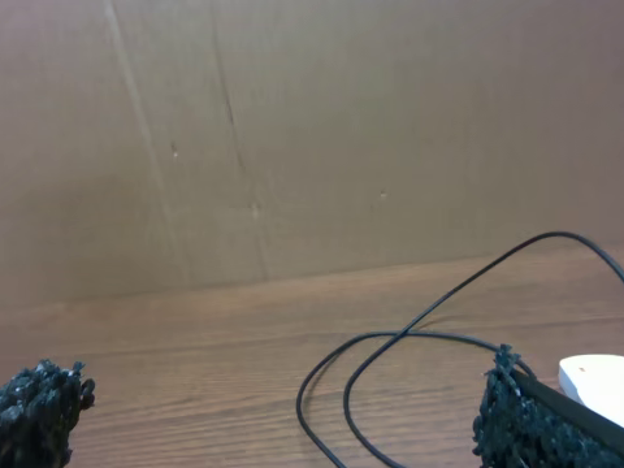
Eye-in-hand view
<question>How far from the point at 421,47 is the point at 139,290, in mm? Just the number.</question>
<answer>580</answer>
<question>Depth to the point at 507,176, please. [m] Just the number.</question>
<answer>0.591</answer>
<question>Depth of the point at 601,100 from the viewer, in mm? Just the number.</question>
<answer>547</answer>
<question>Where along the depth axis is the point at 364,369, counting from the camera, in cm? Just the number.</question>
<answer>45.1</answer>
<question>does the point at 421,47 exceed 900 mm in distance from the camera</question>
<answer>no</answer>
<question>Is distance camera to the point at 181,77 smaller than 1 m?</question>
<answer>yes</answer>
